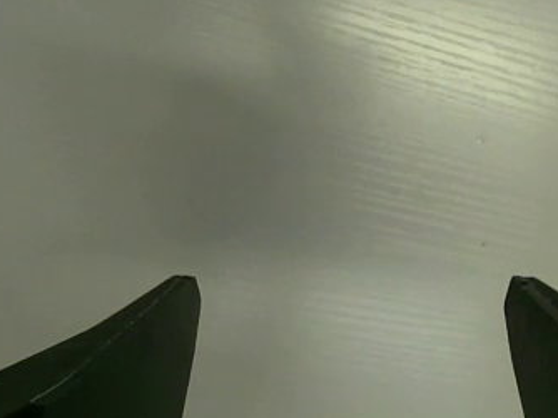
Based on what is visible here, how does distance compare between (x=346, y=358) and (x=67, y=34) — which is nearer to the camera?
(x=67, y=34)

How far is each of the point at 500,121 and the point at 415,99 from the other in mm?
39

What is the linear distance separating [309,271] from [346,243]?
21 millimetres

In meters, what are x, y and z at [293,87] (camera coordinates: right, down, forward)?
(0.006, -0.050, 0.274)

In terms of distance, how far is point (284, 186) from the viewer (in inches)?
11.28

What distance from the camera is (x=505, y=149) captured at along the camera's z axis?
27.9 cm

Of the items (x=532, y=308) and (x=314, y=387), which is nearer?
(x=532, y=308)

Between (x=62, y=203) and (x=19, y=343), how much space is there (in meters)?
0.070

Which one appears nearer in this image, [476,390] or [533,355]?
[533,355]

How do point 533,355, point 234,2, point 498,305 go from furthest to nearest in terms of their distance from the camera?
point 498,305 → point 234,2 → point 533,355

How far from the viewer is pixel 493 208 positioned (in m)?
0.287

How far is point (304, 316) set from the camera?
0.304 m

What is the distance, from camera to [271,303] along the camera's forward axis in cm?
30.2

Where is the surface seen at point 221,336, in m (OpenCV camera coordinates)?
(-0.025, 0.058, 0.308)

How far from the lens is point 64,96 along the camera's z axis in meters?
0.278

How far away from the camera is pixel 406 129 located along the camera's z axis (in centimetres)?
27.8

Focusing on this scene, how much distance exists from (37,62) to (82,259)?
0.085 metres

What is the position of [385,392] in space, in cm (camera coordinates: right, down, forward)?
(5.2, 8.8, 31.5)

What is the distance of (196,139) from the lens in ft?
0.924

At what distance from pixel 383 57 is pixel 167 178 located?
104 mm

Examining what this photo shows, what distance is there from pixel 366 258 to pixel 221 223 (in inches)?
2.61

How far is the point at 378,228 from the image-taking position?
0.291 meters

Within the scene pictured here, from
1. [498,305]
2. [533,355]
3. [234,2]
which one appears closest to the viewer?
[533,355]
